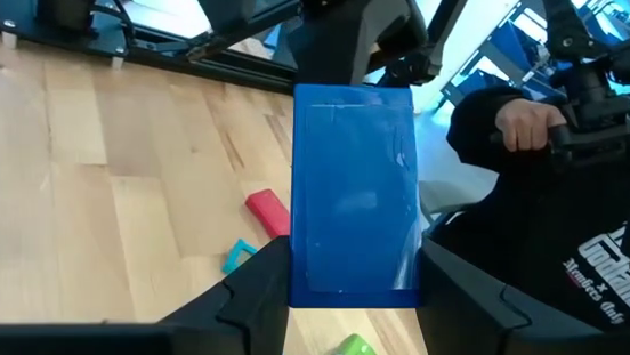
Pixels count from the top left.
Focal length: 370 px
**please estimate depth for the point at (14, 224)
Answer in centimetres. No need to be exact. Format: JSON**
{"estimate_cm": 28}

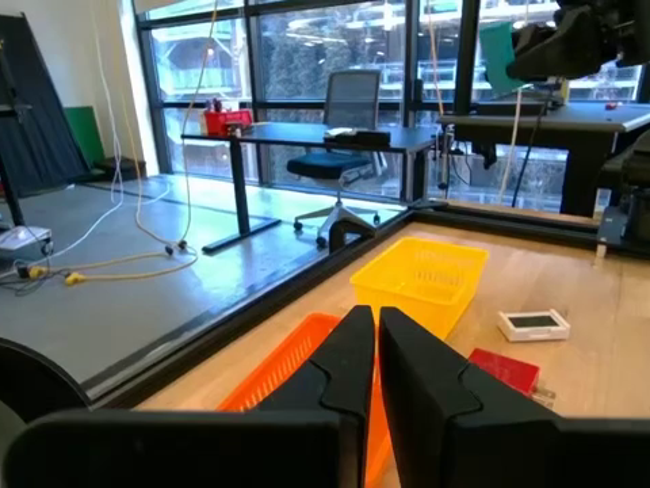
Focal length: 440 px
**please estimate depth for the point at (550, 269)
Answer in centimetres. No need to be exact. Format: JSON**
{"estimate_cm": 60}

